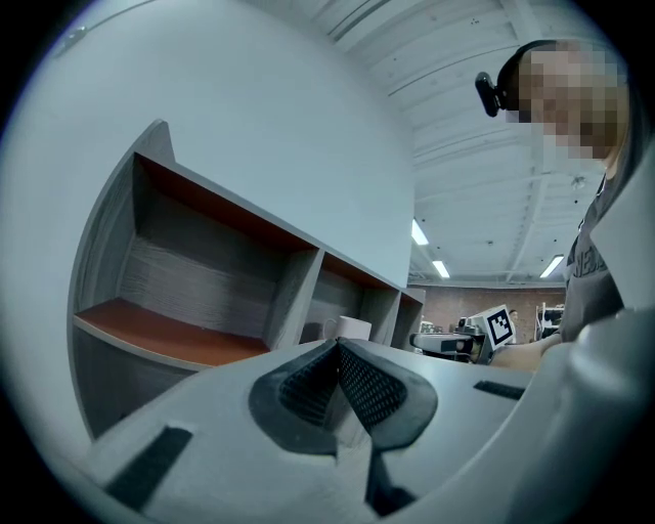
between pixel <301, 317> and pixel <431, 245> which is further from camera
Reply in plain English.
Answer: It's pixel <431, 245>.
Between pixel <301, 317> and pixel <321, 174>, how far is it? Reply in plain English.
Answer: About 41.2 cm, straight-line.
How much extra distance from the camera does pixel <235, 151> have compared with pixel <435, 352>? Reply in plain English.
Answer: Pixel <235, 151> is farther by 6.8 cm.
In this picture, how far from the camera is pixel <321, 174>? Reply in plain English.
Answer: Pixel <321, 174> sits about 43.7 cm away.
